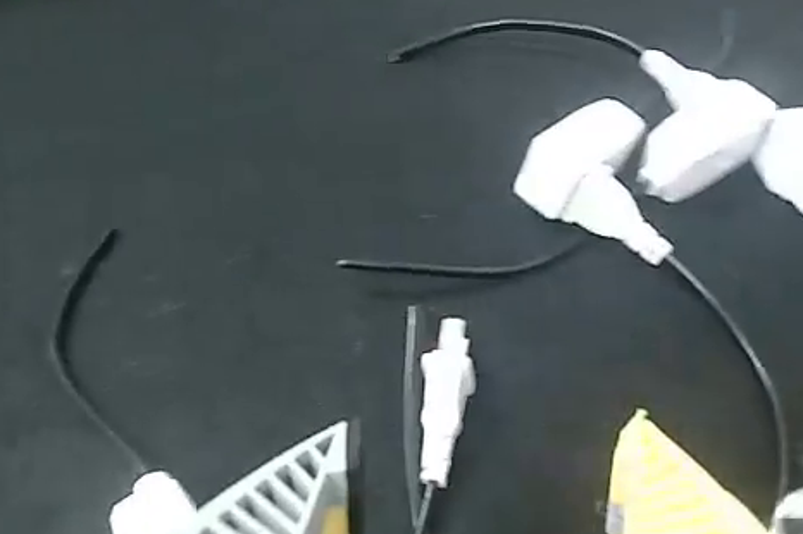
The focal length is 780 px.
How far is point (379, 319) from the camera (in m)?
0.27
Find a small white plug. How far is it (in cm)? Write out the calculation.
Pixel: (448, 367)
Endpoints: (448, 319), (448, 472)
Size in pixels = 472 - 319 = 153 px
Actual size ≈ 4.9 cm
Distance from the camera = focal length × actual size / size in pixels = 780 × 4.9 / 153 = 25.0 cm
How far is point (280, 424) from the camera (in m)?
0.25
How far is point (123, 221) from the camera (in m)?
0.30
